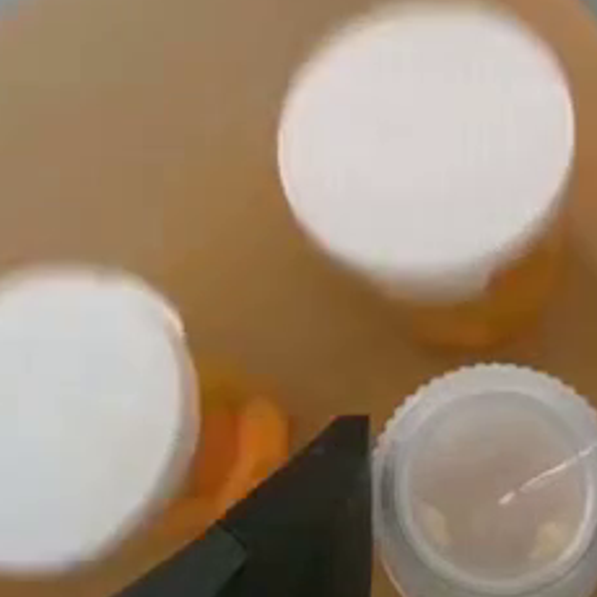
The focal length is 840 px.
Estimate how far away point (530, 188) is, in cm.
12.6
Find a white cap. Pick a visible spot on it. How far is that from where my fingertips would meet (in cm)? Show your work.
Where the fingertips would meet: at (497, 456), depth ~ 11.0 cm
White cap: at (53, 406), depth ~ 12.8 cm
Ahead = object depth - fingertip depth = 12.8 - 11.0 = 1.8 cm
Right of the fingertips ~ -6.6 cm
Down from the fingertips ~ -0.4 cm
Straight-line distance = sqrt(ahead**2 + right**2 + down**2) = sqrt(1.8**2 + (-6.6)**2 + (-0.4)**2) = 6.9 cm
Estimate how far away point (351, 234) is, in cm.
12.7
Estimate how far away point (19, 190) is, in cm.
21.5
